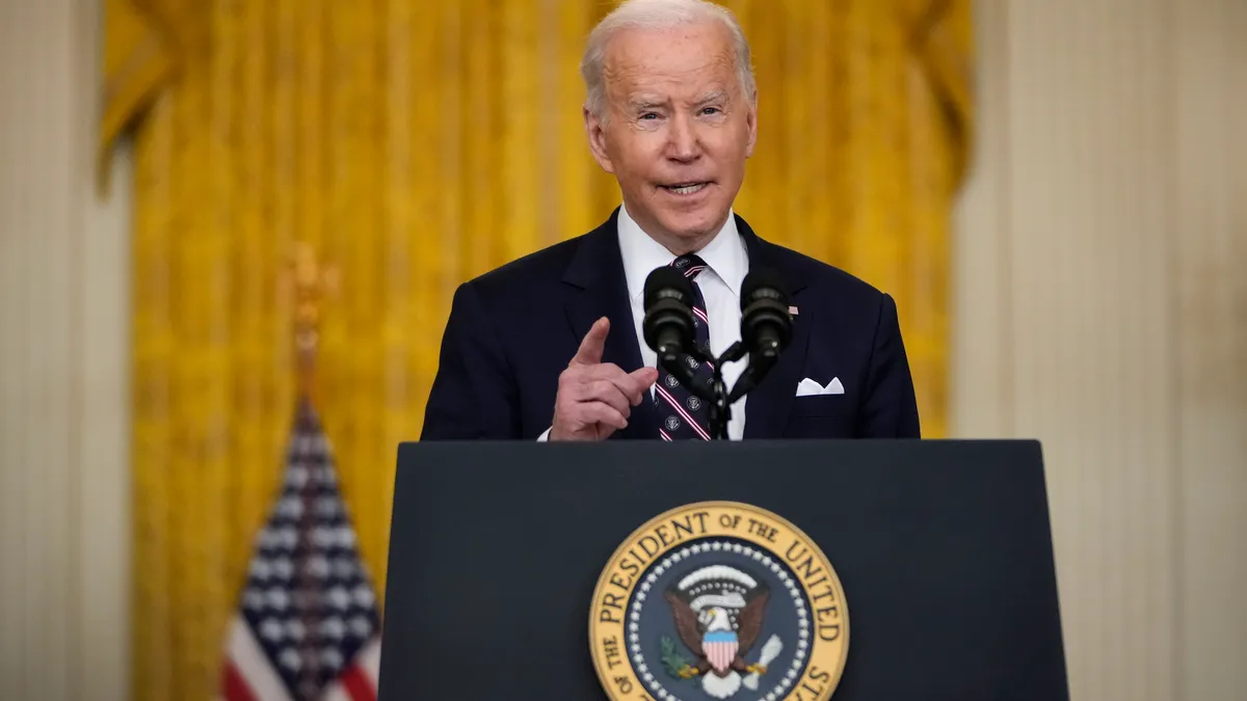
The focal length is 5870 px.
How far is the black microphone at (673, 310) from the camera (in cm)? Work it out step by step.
Edge pixels: (660, 267), (665, 367)
True size across the view ≈ 9.8 cm
Size in pixels = √((665 − 660)² + (367 − 267)²) = 100 px
Depth = focal length × true size / size in pixels = 5870 × 9.8 / 100 = 575.3 cm
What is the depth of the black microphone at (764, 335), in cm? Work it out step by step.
Edge pixels: (761, 268), (747, 394)
True size across the view ≈ 12.4 cm
Size in pixels = √((761 − 747)² + (394 − 268)²) = 127 px
Depth = focal length × true size / size in pixels = 5870 × 12.4 / 127 = 573.1 cm
